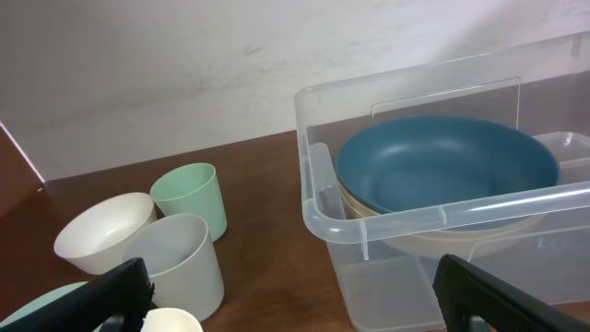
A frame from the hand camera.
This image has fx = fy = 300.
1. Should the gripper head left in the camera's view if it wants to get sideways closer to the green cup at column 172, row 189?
yes
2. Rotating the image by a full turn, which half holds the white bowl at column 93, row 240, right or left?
left
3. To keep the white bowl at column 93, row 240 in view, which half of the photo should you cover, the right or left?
right
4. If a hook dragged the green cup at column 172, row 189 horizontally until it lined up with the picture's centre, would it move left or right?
right
